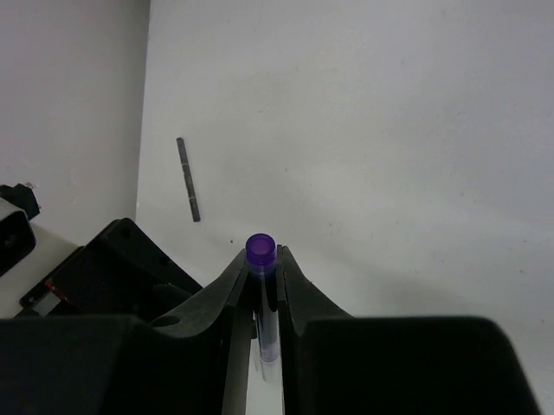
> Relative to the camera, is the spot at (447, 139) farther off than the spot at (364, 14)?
no
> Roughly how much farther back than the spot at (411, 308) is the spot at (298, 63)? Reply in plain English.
Measured from the camera, the spot at (298, 63) sits behind the spot at (411, 308) by 0.089 meters.
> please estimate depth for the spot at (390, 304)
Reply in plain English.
The spot at (390, 304) sits 0.258 meters from the camera.
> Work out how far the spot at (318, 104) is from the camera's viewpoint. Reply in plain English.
Relative to the camera, the spot at (318, 104) sits at a depth of 0.313 meters.
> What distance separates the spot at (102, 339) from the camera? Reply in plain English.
The scene depth at the spot at (102, 339) is 0.032 meters.
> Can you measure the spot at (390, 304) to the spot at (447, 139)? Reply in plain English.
Straight-line distance, the spot at (390, 304) to the spot at (447, 139): 0.126 meters.
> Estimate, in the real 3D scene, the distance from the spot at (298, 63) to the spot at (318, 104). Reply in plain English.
The distance separating the spot at (298, 63) and the spot at (318, 104) is roughly 0.054 meters.
